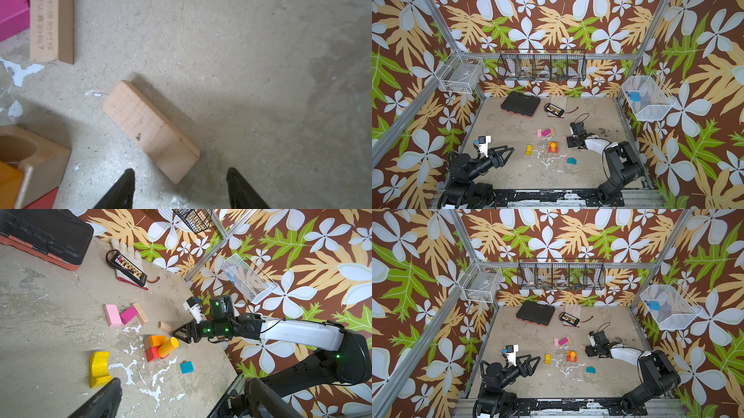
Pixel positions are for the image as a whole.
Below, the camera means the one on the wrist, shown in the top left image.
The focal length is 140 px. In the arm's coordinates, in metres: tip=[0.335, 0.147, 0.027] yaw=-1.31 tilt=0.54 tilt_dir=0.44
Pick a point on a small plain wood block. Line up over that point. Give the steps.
Small plain wood block: pixel (149, 127)
Spot straight below the gripper: (179, 175)
Gap right in the image ≈ -0.021 m
Gap up in the image ≈ 0.030 m
Image right, in the arm's axes = (cos(yaw), sin(yaw)) = (cos(-1.31), sin(-1.31)) = (0.258, -0.966)
Image up, in the arm's axes = (-sin(yaw), cos(yaw)) = (0.966, 0.258)
Move = gap right * image right + gap up * image up = -0.021 * (0.258, -0.966) + 0.030 * (0.966, 0.258) = (0.024, 0.028) m
Target = tip + move = (0.335, 0.147) + (0.024, 0.028) = (0.359, 0.175) m
Distance to move = sqrt(0.024^2 + 0.028^2) = 0.037 m
Lined up before moving (within 0.02 m)? 0.037 >= 0.02, so no
